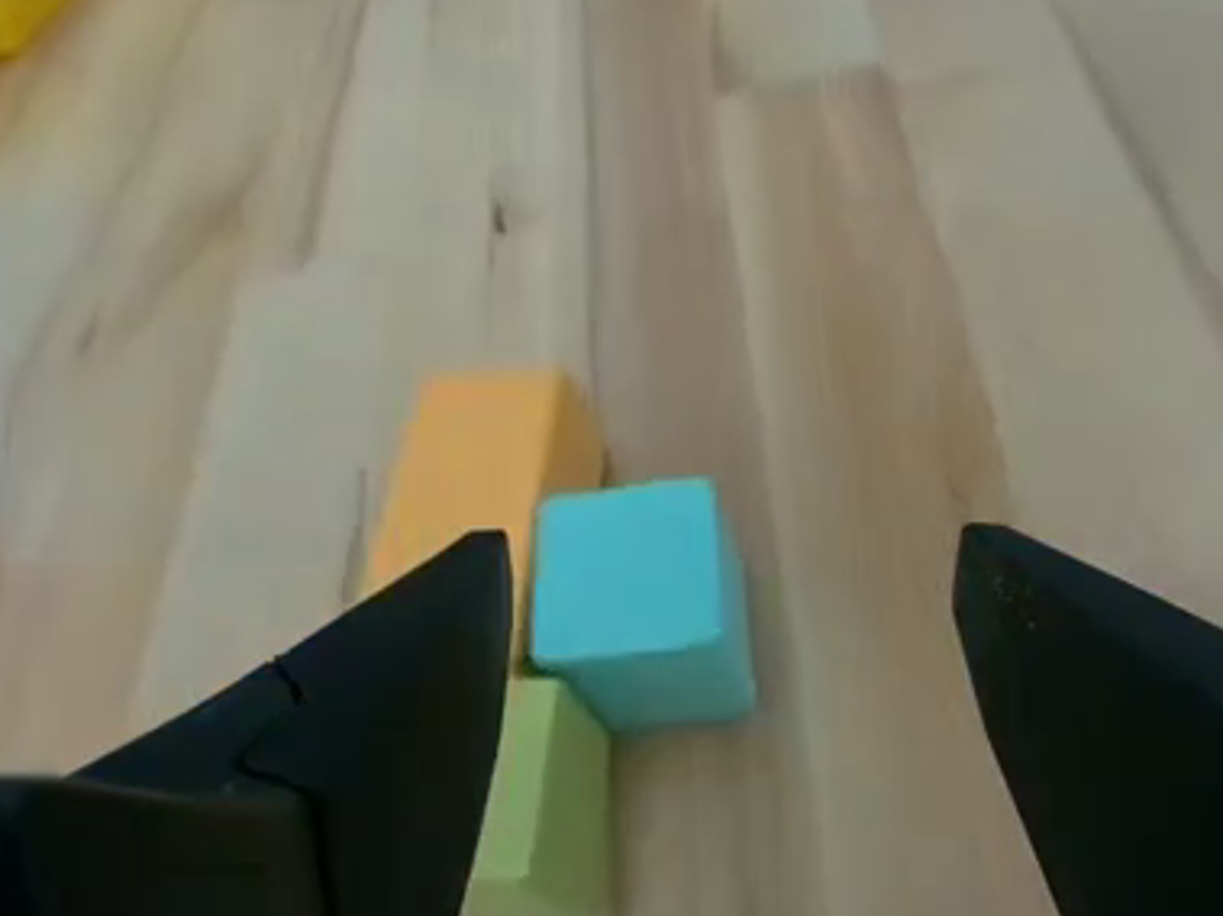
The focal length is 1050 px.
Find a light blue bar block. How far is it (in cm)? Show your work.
Location: (637, 559)
Edge pixels: (624, 489), (651, 726)
Size in pixels = √((651 - 624)² + (726 - 489)²) = 239 px
Actual size ≈ 3.9 cm
Distance from the camera = focal length × actual size / size in pixels = 1050 × 3.9 / 239 = 17.1 cm
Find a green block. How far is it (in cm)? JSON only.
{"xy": [543, 856], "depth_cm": 14.4}
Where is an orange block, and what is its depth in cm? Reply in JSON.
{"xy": [501, 449], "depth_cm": 18.4}
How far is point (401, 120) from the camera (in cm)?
30.7
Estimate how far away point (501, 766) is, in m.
0.148
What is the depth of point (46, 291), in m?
0.299
